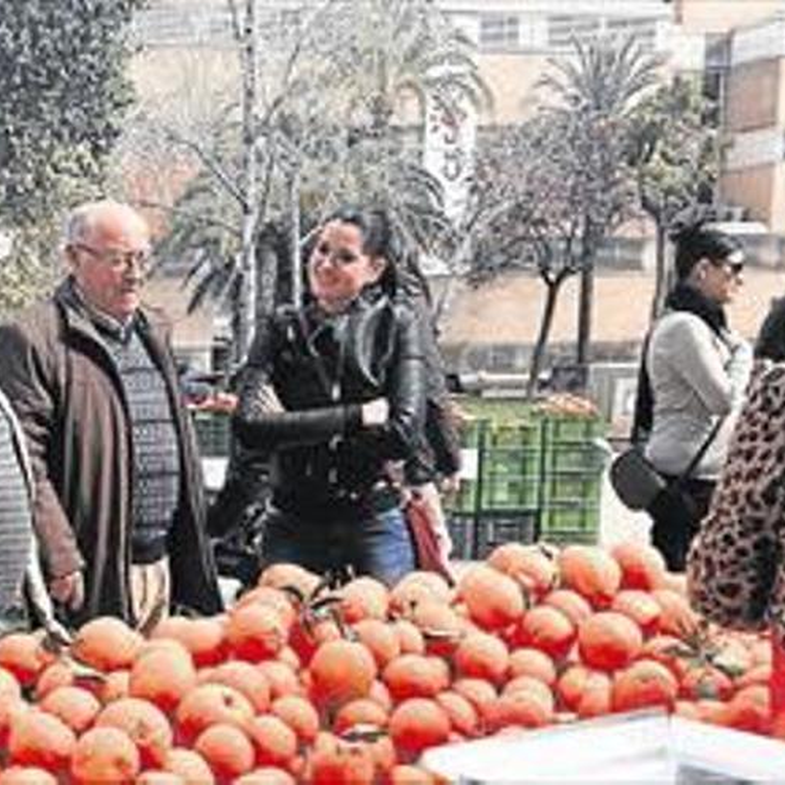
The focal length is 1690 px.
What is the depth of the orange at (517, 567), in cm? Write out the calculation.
Opposite edges: (497, 546), (553, 587)
Real span ≈ 9.5 cm
Span in pixels = √((553 - 497)² + (587 - 546)²) = 69 px
Distance = focal length × real span / span in pixels = 1690 × 9.5 / 69 = 232.7 cm
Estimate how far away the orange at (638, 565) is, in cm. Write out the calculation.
Opposite edges: (611, 547), (659, 587)
Real span ≈ 8.8 cm
Span in pixels = √((659 - 611)² + (587 - 547)²) = 62 px
Distance = focal length × real span / span in pixels = 1690 × 8.8 / 62 = 239.9 cm
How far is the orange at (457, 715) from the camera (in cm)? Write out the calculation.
Opposite edges: (447, 690), (474, 736)
Real span ≈ 6.1 cm
Span in pixels = √((474 - 447)² + (736 - 690)²) = 53 px
Distance = focal length × real span / span in pixels = 1690 × 6.1 / 53 = 194.5 cm
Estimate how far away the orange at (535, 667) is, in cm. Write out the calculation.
Opposite edges: (508, 669), (556, 669)
Real span ≈ 5.9 cm
Span in pixels = 556 - 508 = 48 px
Distance = focal length × real span / span in pixels = 1690 × 5.9 / 48 = 207.7 cm
